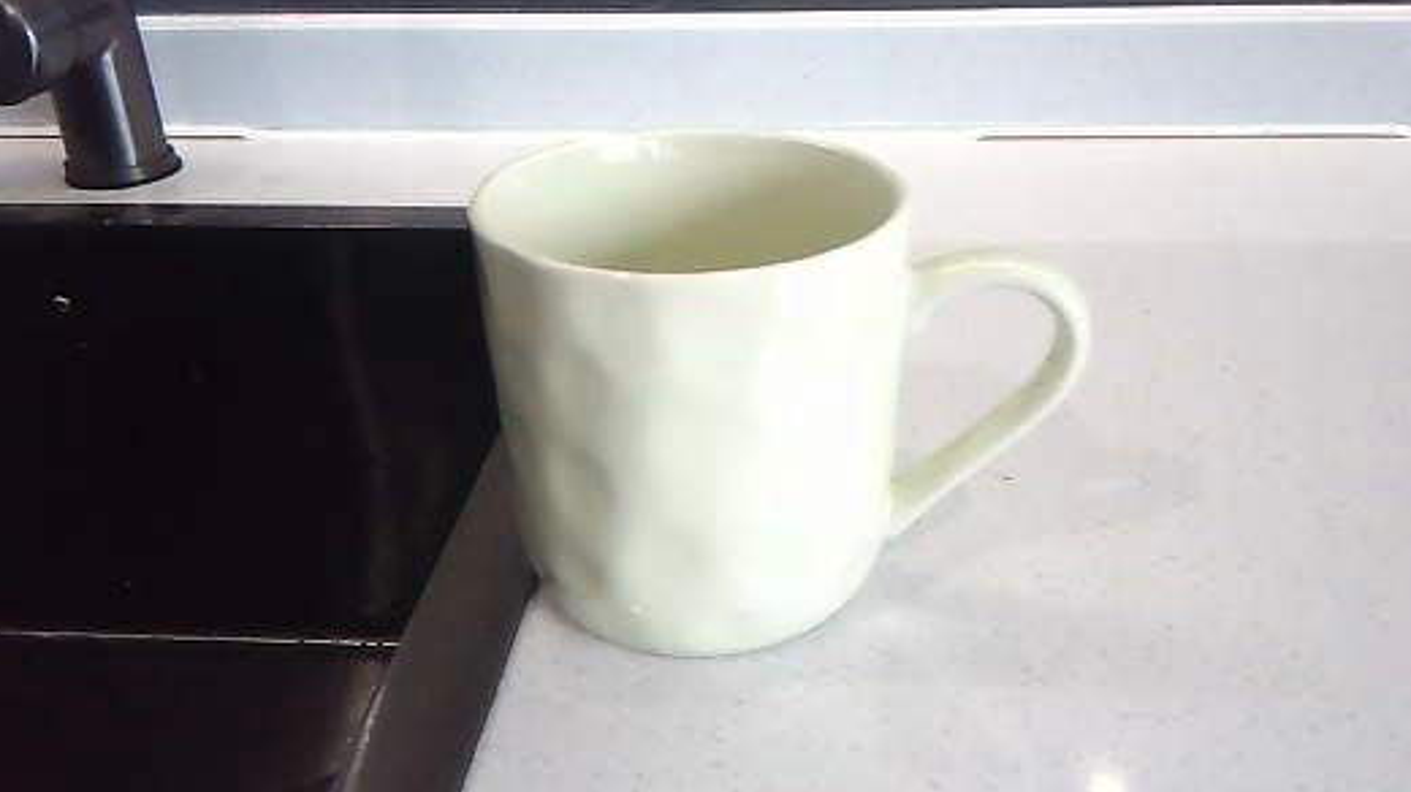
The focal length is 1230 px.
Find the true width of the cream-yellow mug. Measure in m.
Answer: 0.127 metres
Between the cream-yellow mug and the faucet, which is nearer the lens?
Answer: the cream-yellow mug
